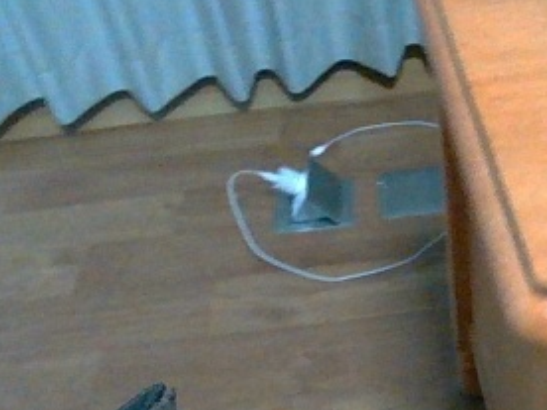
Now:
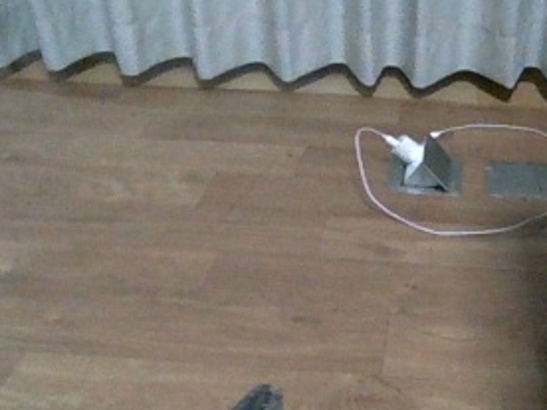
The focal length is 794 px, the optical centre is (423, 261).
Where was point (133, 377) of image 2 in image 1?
out of view
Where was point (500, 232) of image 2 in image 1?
[398, 266]
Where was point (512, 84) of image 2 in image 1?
[393, 70]
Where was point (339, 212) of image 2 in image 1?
[227, 272]
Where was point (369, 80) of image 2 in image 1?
[241, 95]
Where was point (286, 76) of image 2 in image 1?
[152, 105]
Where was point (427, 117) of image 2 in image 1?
[309, 127]
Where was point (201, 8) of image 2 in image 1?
[40, 54]
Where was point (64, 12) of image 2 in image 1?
out of view
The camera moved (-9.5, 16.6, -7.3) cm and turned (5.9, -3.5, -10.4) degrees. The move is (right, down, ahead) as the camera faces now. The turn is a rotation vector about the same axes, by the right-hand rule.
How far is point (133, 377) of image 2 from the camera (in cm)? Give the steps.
Same point in image 1: out of view, so can't triangulate
Depth by eye ≈ 91.4 cm
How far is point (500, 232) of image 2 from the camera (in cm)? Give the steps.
Same point in image 1: (398, 266)
Lens distortion: small
Without the rotation = (398, 266) rotated by (-5.9, 3.5, 10.4) degrees = (438, 347)
Parallax in y = 347 - 232 = 115 px
Pixels from centre = 347 - 261 = 86 px
Depth = (focal length · move down - pixels from centre · move ahead) / parallax = (794 · 16.6 - 86 · (-7.3)) / 115 = (13180.4 - (-627.8)) / 115 = 13808.2 / 115 = 120.1 cm
